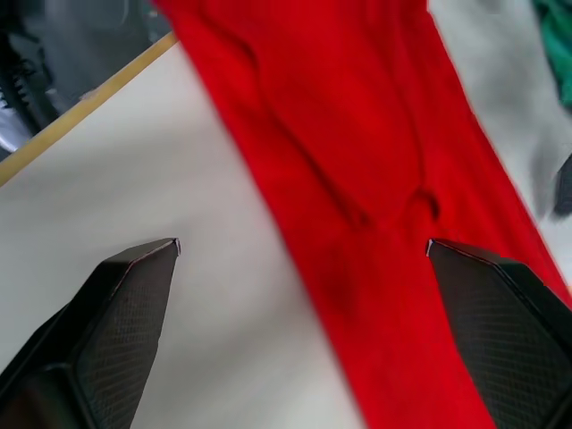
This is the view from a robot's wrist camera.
(1) Which one is less deep in the scene, the surface at (508,385) or the surface at (88,148)?
A) the surface at (508,385)
B) the surface at (88,148)
Solution: A)
(2) Depth of the surface at (175,206) from the viewer?
A) 108mm
B) 65mm
Solution: A)
(3) Which one is deeper in the image, the surface at (383,218) or the surface at (256,347)?
A) the surface at (256,347)
B) the surface at (383,218)
Solution: B)
(4) Find the distance between the surface at (138,63) and the camera.
A) 119mm
B) 570mm
C) 201mm
D) 339mm
Solution: A)
